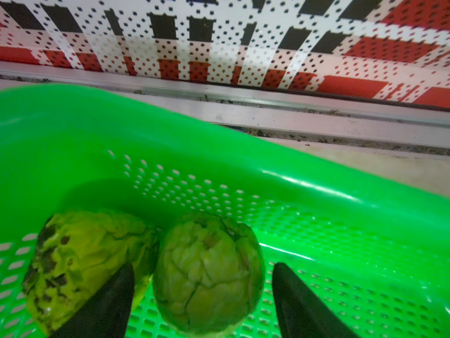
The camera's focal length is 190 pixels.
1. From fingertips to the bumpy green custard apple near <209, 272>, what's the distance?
1.1 cm
